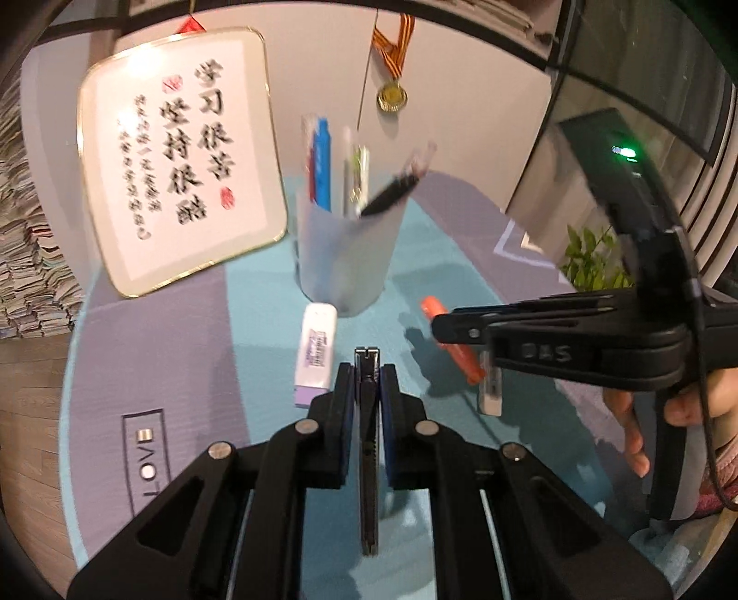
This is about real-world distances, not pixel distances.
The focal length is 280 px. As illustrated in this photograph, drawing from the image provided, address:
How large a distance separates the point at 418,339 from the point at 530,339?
13.8 cm

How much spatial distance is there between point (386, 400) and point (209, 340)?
0.165 meters

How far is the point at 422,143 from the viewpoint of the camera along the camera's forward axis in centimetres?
59.1

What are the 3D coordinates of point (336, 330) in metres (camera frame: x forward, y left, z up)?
(0.221, 0.027, -0.023)

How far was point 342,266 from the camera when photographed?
0.625 ft

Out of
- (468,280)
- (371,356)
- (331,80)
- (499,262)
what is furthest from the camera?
(331,80)

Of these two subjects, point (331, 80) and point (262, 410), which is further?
point (331, 80)

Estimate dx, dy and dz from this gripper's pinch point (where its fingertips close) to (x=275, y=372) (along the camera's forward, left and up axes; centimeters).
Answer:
(5.8, 6.7, -1.5)

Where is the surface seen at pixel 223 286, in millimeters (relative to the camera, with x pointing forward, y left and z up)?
(229, 133, 13)

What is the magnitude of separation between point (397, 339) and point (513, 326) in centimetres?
12.5

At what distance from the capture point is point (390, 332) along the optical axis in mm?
228

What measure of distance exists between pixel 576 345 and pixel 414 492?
133 mm

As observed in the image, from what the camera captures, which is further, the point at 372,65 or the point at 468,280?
the point at 372,65

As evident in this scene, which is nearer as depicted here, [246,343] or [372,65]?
[246,343]

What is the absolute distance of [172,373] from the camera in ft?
0.550

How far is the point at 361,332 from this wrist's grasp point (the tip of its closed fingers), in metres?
0.094

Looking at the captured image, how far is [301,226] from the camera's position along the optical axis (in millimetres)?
185

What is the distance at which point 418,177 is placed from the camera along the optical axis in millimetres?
145

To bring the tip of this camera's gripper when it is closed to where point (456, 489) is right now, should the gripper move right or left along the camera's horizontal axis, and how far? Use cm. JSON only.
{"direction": "right", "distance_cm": 1.9}

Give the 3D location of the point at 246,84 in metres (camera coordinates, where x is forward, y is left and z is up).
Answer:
(0.191, 0.119, 0.207)

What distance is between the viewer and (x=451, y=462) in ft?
0.198

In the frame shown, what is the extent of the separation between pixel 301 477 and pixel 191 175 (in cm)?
25.3

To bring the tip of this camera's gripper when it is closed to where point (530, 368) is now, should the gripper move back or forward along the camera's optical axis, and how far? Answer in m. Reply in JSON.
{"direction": "back", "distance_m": 0.039}

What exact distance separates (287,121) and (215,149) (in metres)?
0.344

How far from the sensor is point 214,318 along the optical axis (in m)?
0.207

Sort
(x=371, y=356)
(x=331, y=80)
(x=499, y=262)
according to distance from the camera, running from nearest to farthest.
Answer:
(x=371, y=356) → (x=499, y=262) → (x=331, y=80)

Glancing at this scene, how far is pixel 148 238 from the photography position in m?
0.191
